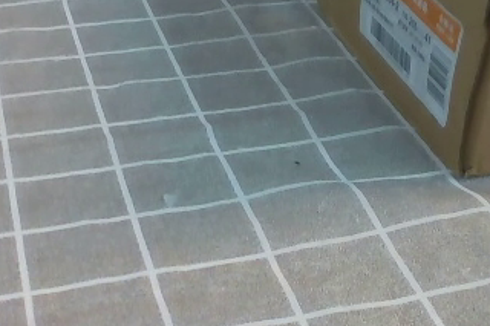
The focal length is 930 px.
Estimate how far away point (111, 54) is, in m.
0.519
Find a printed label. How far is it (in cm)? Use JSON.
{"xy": [408, 26], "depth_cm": 44.4}
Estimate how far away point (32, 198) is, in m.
0.406
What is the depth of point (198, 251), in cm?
37.6
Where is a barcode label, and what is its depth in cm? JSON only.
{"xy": [438, 75], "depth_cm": 42.1}
